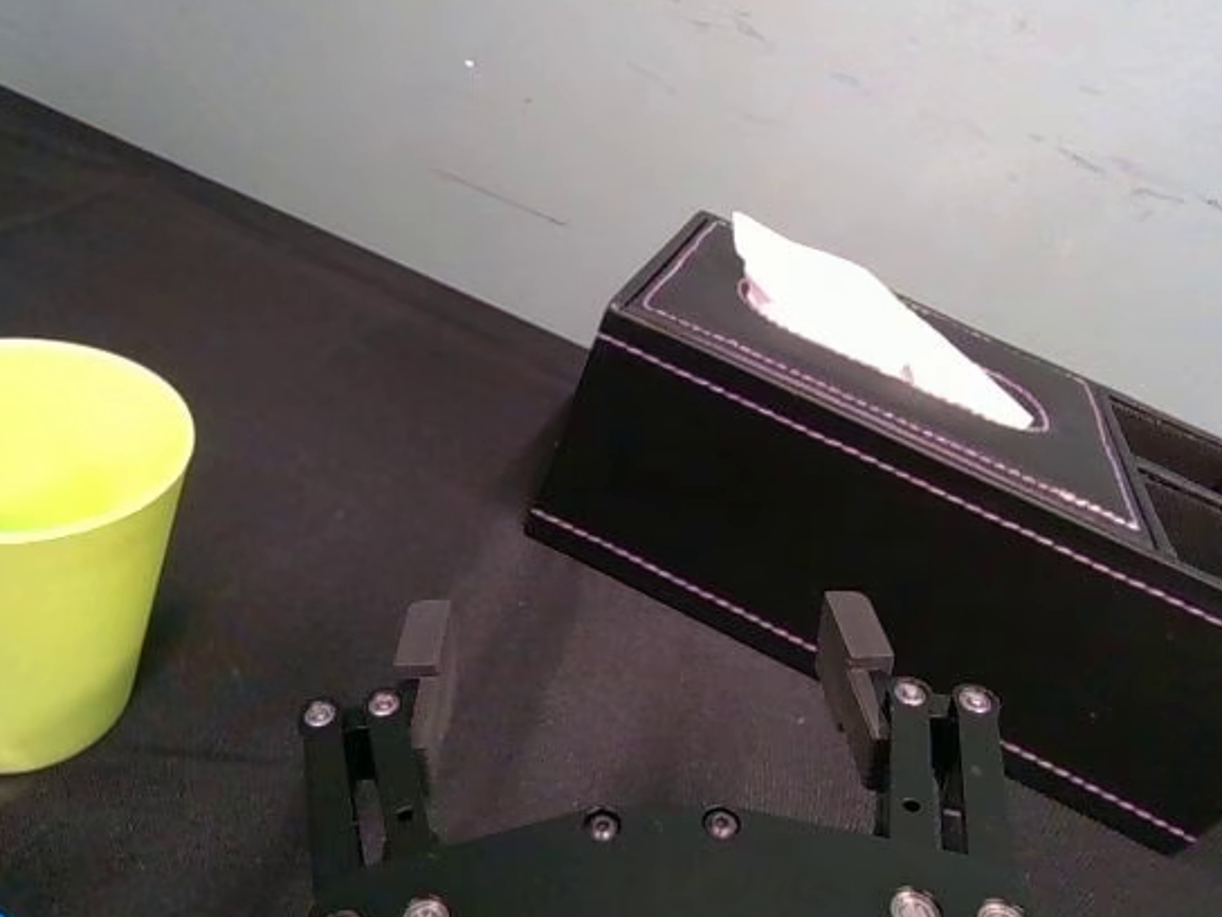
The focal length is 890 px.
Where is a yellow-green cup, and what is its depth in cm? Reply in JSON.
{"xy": [10, 551], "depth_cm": 15.3}
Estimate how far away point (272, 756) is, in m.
0.220
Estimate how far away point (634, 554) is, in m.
0.305
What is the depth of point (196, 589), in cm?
25.4
